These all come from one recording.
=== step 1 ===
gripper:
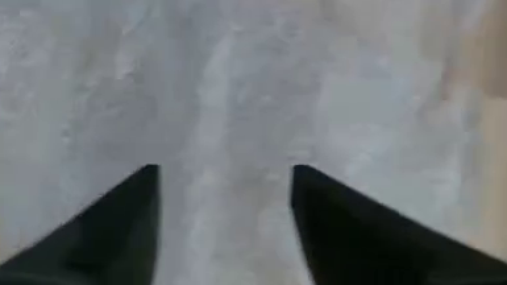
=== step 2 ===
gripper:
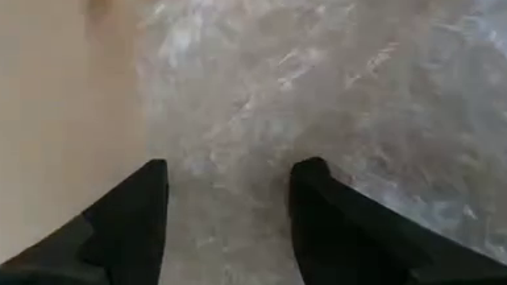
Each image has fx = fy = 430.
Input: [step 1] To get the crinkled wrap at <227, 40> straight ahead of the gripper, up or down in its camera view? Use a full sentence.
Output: To aim directly at the crinkled wrap at <227, 40>, the end effector must shift, in its own camera frame, up.
